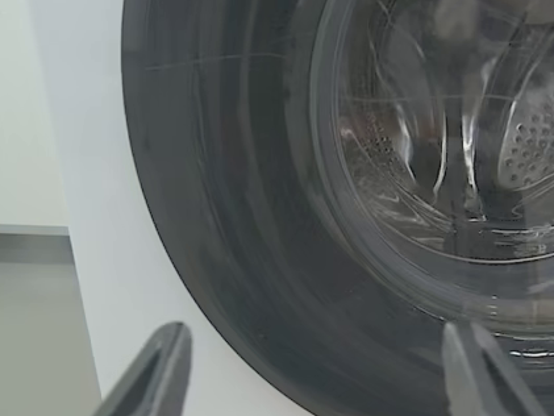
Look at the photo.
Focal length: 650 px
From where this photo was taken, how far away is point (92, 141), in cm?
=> About 39.7 centimetres.
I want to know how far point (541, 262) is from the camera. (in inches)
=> About 16.9 inches.
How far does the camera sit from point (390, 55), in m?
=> About 0.387 metres.
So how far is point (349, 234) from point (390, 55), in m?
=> About 0.109 metres.
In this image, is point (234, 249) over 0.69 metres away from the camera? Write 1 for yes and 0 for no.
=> 0
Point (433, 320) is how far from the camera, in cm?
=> About 41.9 centimetres.
